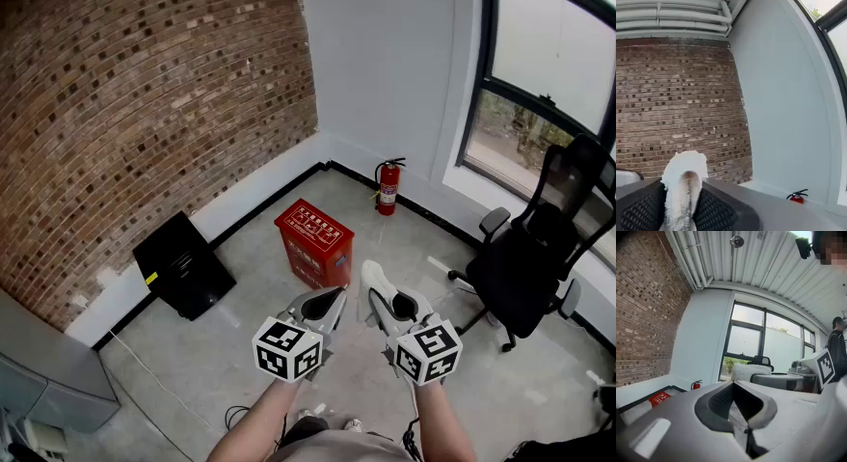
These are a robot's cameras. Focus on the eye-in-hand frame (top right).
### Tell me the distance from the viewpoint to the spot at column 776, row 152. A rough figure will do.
5 feet

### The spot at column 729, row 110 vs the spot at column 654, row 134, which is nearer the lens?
The spot at column 654, row 134

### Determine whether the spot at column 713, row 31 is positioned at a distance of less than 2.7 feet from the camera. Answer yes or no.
No

